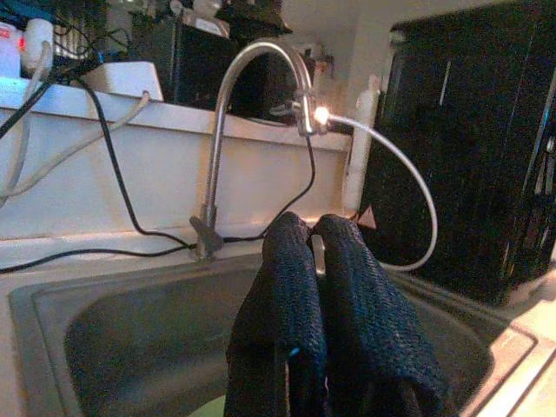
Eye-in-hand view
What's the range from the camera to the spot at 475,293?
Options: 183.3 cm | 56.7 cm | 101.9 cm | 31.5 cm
56.7 cm
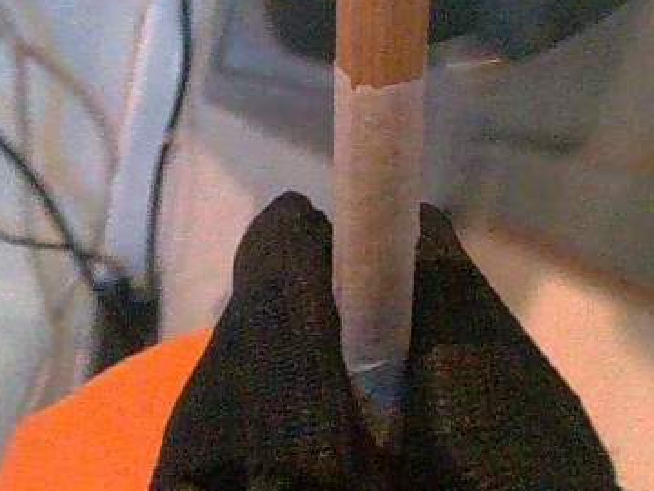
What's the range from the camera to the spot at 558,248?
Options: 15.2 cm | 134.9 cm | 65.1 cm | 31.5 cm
15.2 cm
